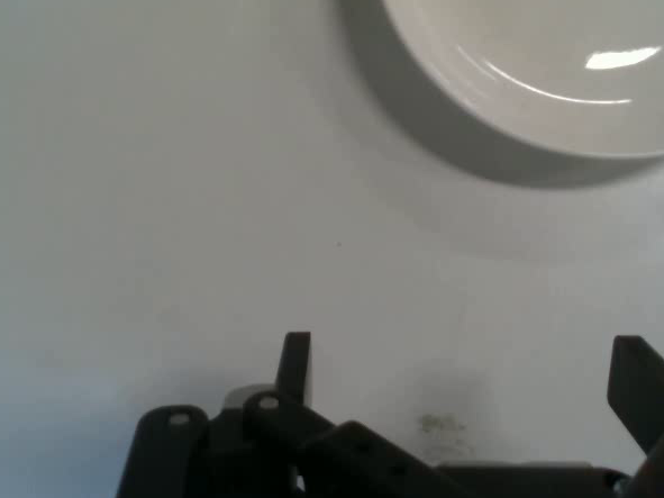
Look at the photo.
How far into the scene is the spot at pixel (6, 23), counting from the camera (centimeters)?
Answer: 27.2
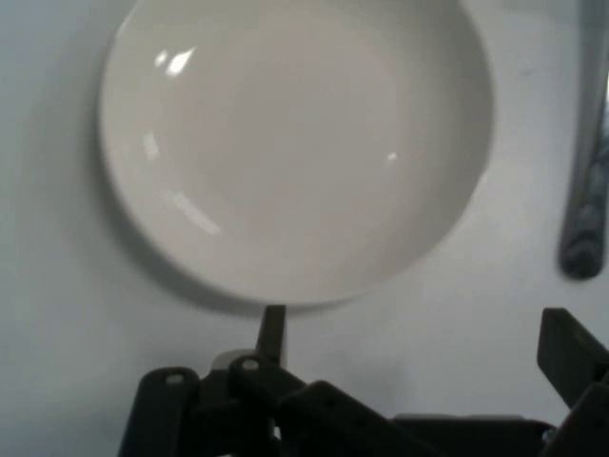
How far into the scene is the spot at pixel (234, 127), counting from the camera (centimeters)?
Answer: 28.4
